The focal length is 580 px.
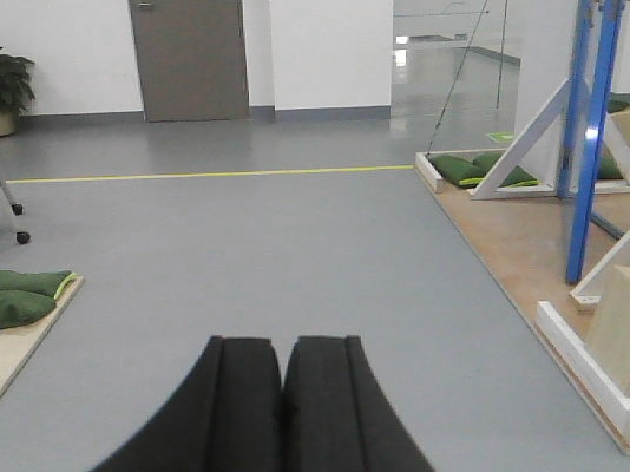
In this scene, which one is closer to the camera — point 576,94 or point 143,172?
point 576,94

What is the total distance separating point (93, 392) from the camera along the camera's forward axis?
1.57m

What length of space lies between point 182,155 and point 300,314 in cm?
231.6

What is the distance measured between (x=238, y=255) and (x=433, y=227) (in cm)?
87.8

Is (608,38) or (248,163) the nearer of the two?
(608,38)

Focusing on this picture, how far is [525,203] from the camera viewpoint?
281.0 centimetres

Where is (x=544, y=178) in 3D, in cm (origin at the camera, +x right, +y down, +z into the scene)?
(114.7, -28.8, 298.7)

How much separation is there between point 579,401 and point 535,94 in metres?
1.97

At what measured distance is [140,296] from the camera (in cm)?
207.9

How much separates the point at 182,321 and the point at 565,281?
1319mm

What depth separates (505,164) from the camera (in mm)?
2830

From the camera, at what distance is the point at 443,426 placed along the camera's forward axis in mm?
1428

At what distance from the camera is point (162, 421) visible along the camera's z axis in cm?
9.7

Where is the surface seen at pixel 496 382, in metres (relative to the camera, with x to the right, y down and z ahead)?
(0.479, 0.390, 1.582)

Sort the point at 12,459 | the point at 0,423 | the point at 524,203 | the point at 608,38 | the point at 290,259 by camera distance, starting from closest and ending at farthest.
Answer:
1. the point at 12,459
2. the point at 0,423
3. the point at 608,38
4. the point at 290,259
5. the point at 524,203

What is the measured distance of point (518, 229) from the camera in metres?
2.54

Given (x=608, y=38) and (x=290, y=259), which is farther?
(x=290, y=259)

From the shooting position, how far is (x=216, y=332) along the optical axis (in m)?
1.77

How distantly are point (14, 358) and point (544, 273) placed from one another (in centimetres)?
178.0

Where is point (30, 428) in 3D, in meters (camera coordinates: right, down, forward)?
(-0.712, 0.483, 1.439)

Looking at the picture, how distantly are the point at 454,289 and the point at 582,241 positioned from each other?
1.433 ft

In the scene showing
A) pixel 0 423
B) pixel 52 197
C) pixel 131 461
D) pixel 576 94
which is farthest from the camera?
pixel 52 197

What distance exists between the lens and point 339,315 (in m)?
1.92
